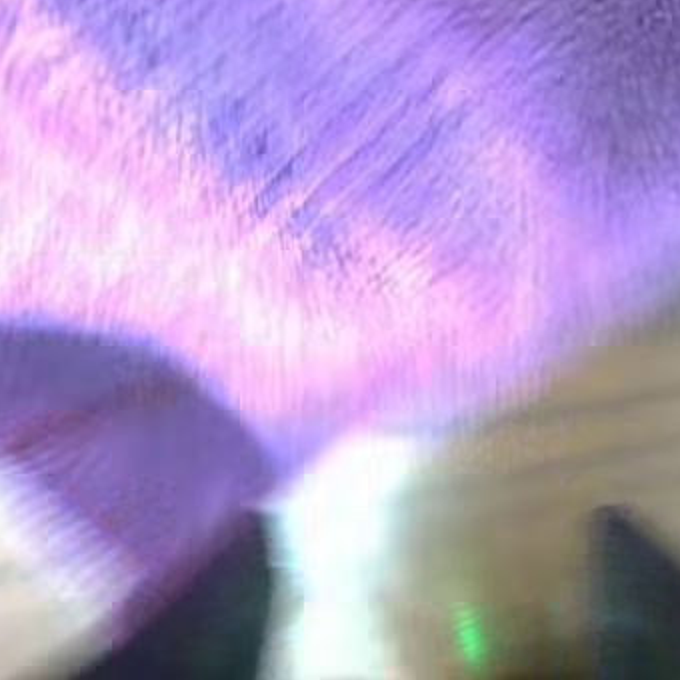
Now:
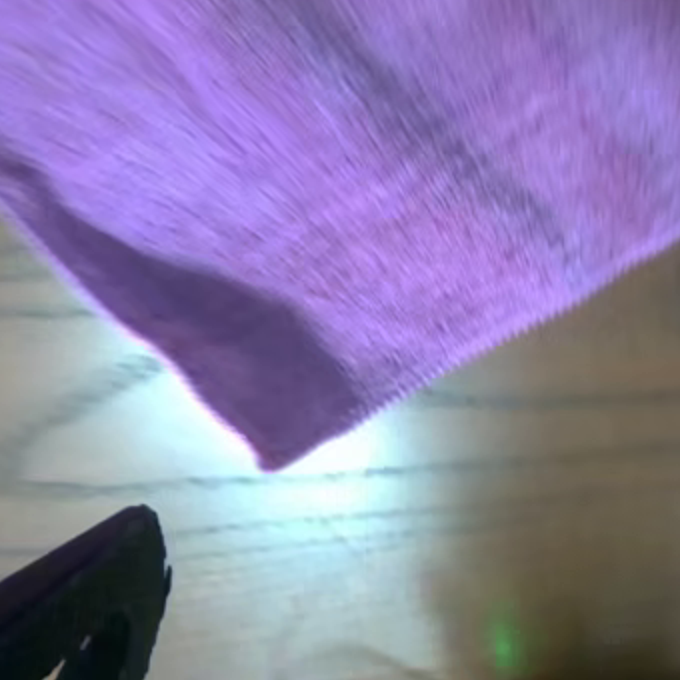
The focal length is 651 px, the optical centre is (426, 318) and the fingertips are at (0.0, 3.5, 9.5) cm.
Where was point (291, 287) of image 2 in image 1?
[179, 336]
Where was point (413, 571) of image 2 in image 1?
[364, 602]
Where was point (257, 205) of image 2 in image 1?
[116, 248]
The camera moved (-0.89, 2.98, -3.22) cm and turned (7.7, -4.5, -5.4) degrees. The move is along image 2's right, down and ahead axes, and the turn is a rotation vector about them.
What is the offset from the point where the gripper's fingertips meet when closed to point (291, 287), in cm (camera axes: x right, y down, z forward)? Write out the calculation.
Same point in image 1: (179, 336)
Lens distortion: small
Corrected for the turn = (179, 336) rotated by (-7.7, 4.5, 5.4) degrees = (229, 402)
Parallax in y = 402 - 287 = 115 px
Pixels from centre = 402 - 318 = 84 px
Depth = (focal length * move down - pixels from centre * move ahead) / parallax = (651 * 2.98 - 84 * (-3.22)) / 115 = (1939.98 - (-270.48)) / 115 = 2210.46 / 115 = 19.2 cm
Right of the camera = (x - centre x) * depth / focal length = (291 - 426) * 19.2 / 651 = -4.0 cm
Down from the camera = (y - centre y) * depth / focal length = (287 - 318) * 19.2 / 651 = -0.9 cm
Offset = (right, down, depth) - fingertips = (-4.0, -0.9, 19.2) - (0.0, 3.5, 9.5) = (-4.0, -4.4, 9.7) cm
Between the fingers? no
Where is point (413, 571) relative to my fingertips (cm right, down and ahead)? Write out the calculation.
Same point in image 1: (364, 602)
Lens distortion: small
Corrected for the turn = (364, 602) rotated by (-7.7, 4.5, 5.4) degrees = (380, 706)
Parallax in y = 706 - 571 = 135 px
Pixels from centre = 706 - 318 = 388 px
Depth = (focal length * move down - pixels from centre * move ahead) / parallax = (651 * 2.98 - 388 * (-3.22)) / 135 = (1939.98 - (-1249.36)) / 135 = 3189.34 / 135 = 23.6 cm
Right of the camera = (x - centre x) * depth / focal length = (413 - 426) * 23.6 / 651 = -0.5 cm
Down from the camera = (y - centre y) * depth / focal length = (571 - 318) * 23.6 / 651 = 9.2 cm
Offset = (right, down, depth) - fingertips = (-0.5, 9.2, 23.6) - (0.0, 3.5, 9.5) = (-0.5, 5.7, 14.1) cm
Between the fingers? no
